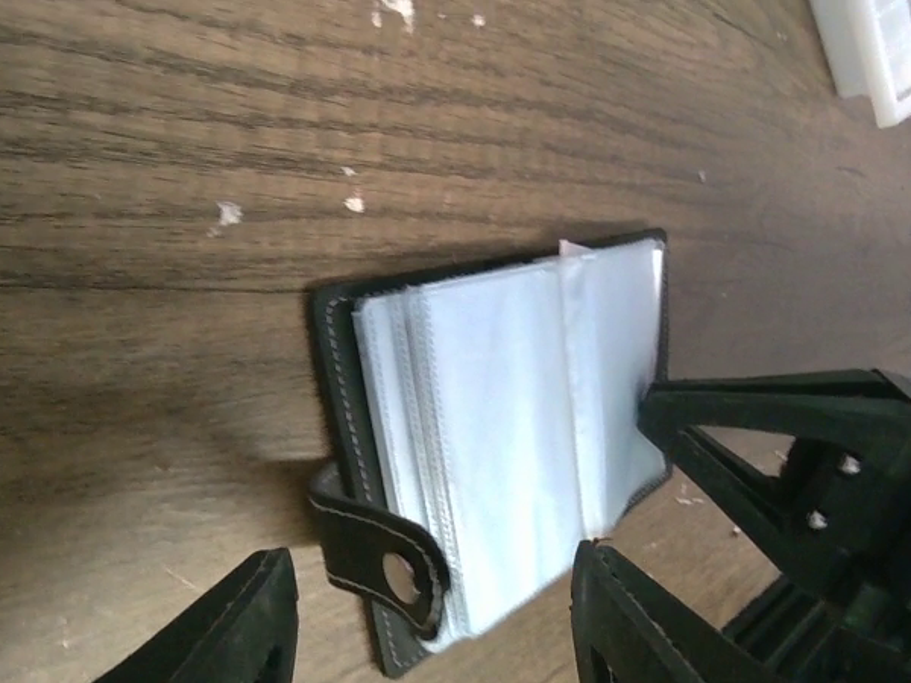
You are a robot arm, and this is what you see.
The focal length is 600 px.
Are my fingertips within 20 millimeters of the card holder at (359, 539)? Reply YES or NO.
NO

